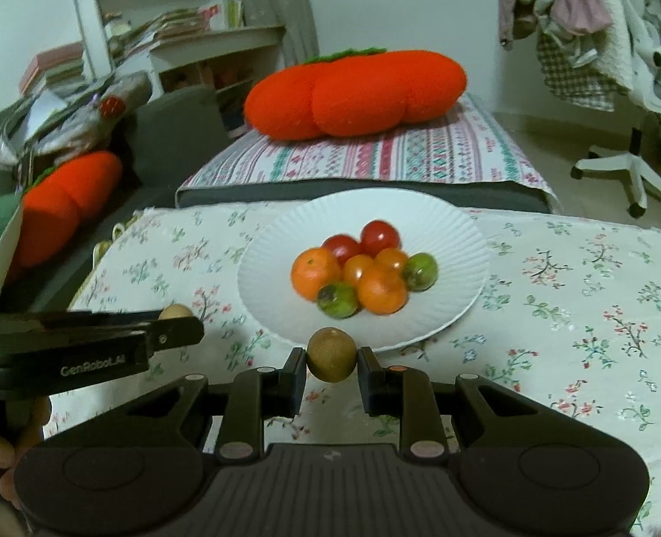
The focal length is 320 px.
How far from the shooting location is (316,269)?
0.251 meters

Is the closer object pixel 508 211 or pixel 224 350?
pixel 224 350

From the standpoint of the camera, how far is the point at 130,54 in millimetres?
873

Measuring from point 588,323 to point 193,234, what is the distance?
0.462 meters

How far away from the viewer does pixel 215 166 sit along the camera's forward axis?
48.3cm

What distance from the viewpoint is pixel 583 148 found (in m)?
1.236

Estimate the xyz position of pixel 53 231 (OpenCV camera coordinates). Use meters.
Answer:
(-0.421, -0.062, 0.357)

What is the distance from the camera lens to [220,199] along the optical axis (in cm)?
46.1

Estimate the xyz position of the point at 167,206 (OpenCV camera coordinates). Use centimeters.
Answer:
(-29.3, -11.5, 52.7)

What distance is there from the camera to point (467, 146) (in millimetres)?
374

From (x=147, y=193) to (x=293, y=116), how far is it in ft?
1.058

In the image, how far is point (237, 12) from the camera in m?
1.402

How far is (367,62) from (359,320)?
35.2 centimetres

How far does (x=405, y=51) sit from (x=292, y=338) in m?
0.459

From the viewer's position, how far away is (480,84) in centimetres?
142.2

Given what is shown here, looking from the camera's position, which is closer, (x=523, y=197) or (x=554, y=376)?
(x=554, y=376)

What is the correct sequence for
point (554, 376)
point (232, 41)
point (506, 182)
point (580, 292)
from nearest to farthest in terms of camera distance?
point (554, 376) < point (580, 292) < point (506, 182) < point (232, 41)

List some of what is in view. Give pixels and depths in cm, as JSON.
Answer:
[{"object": "white ribbed plate", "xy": [456, 233], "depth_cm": 27.7}, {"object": "similar brown fruit", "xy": [332, 361], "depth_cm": 13.4}]
